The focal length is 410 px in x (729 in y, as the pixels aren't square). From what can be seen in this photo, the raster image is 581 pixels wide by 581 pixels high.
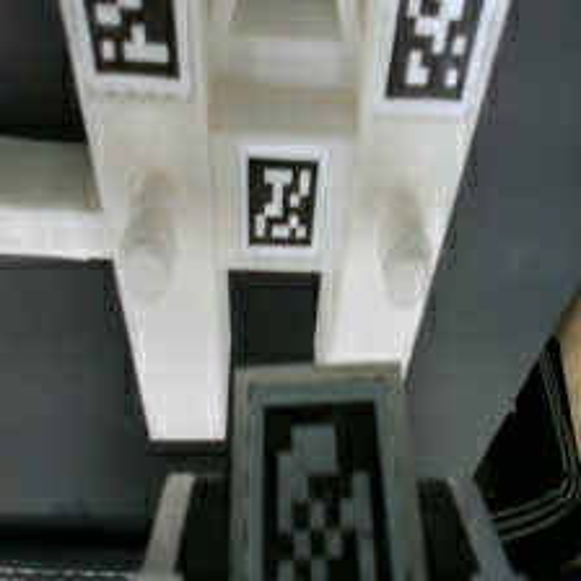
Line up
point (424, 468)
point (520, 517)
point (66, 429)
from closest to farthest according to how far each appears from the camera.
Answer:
1. point (66, 429)
2. point (424, 468)
3. point (520, 517)

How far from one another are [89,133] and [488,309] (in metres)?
0.29

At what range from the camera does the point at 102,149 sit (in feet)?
0.35

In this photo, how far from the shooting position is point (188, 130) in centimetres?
10.6

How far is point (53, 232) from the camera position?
0.720ft

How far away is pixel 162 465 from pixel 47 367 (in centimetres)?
12.1

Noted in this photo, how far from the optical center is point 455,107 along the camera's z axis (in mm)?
106

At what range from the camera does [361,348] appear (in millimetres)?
148

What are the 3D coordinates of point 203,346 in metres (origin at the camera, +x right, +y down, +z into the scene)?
(-0.032, 0.012, 0.144)

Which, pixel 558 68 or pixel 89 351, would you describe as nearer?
pixel 558 68

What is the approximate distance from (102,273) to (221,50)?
0.21 meters

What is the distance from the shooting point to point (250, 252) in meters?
0.13

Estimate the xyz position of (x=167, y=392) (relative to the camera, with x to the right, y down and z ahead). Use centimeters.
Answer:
(-4.8, 2.3, 15.5)

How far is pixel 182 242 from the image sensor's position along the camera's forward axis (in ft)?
0.40

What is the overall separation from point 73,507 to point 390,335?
418mm

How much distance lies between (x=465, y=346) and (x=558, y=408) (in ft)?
3.08

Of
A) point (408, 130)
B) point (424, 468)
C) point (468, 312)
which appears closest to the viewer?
point (408, 130)

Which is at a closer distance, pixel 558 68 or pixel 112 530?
pixel 558 68

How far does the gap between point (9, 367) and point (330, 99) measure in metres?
0.32

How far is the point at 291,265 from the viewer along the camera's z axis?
0.13m

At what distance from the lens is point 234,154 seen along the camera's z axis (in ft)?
0.36

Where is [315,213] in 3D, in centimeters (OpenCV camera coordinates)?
(0.6, -1.2, 12.2)

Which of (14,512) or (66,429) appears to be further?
(14,512)
